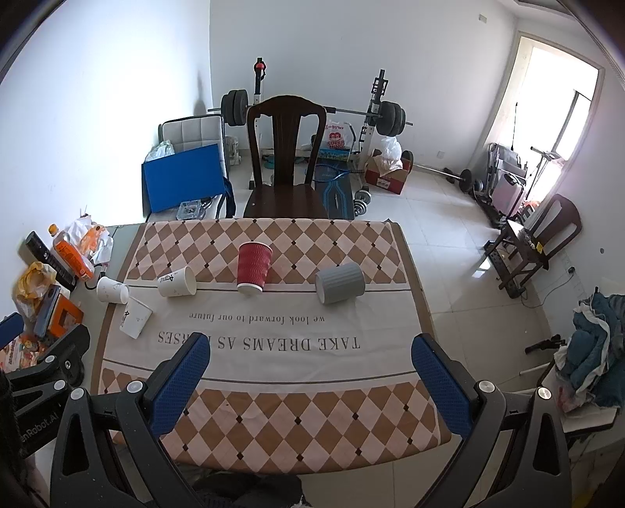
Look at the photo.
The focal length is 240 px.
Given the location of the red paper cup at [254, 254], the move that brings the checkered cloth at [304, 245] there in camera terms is 4.6 in left, 1.2 in down and 4.9 in back.
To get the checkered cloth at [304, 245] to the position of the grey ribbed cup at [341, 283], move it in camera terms 3.4 in right, 3.8 in down and 6.0 in back.
